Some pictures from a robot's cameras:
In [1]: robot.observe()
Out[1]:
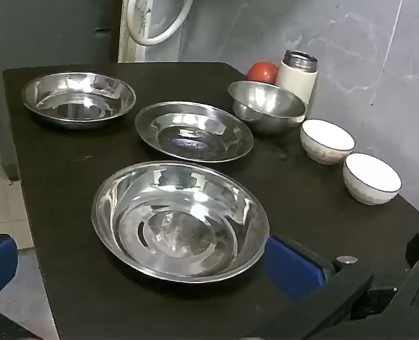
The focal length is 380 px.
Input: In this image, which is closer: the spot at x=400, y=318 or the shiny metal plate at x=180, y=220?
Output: That would be the spot at x=400, y=318.
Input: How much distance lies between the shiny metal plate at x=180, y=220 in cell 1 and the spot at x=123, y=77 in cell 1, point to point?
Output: 15.0 inches
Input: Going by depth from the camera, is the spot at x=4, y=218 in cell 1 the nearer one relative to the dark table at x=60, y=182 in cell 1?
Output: No
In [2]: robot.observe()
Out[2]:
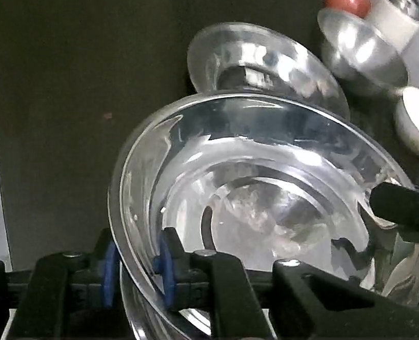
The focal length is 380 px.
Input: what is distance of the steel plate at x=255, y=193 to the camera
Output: It's roughly 7.7 inches from the lens.
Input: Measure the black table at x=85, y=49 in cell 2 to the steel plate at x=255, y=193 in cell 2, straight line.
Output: I get 8.1 inches.
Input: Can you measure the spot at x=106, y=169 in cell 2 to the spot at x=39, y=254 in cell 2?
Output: 3.0 inches
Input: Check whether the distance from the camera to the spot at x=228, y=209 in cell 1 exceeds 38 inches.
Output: No
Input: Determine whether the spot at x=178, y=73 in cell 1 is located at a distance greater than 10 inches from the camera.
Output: Yes
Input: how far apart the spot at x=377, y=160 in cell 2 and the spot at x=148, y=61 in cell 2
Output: 8.4 inches or so.
